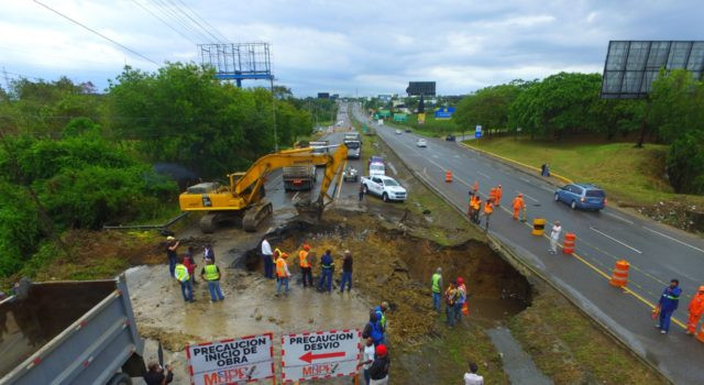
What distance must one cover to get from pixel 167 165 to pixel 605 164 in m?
39.6

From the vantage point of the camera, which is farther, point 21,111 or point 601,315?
point 21,111

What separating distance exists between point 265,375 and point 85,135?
867 inches

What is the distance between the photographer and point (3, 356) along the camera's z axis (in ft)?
22.4

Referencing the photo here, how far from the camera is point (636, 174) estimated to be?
32.4 metres

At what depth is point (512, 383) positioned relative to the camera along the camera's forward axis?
27.7 ft

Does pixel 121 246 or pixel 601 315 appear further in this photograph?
pixel 121 246

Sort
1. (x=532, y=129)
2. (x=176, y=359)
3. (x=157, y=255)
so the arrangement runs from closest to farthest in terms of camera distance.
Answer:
(x=176, y=359), (x=157, y=255), (x=532, y=129)

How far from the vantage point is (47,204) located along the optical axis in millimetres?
18062

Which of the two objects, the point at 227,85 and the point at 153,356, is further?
the point at 227,85

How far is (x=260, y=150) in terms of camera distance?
35125 millimetres

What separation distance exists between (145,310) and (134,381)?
3160 millimetres

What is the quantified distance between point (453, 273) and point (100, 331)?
12.8m

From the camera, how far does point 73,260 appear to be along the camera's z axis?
1427cm

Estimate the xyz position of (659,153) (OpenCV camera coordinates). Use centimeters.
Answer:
(3059, -388, 3628)

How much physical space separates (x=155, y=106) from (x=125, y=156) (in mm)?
4007

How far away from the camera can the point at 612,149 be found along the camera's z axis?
3997cm

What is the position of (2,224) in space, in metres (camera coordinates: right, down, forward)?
(-16.18, 1.50, 16.89)

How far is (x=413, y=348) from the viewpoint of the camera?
921 cm

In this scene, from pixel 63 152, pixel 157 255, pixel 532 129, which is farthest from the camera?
pixel 532 129

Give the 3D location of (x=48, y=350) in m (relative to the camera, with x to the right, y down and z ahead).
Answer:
(-4.33, 2.26, 5.21)

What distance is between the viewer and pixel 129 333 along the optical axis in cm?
713

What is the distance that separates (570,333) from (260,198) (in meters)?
15.4
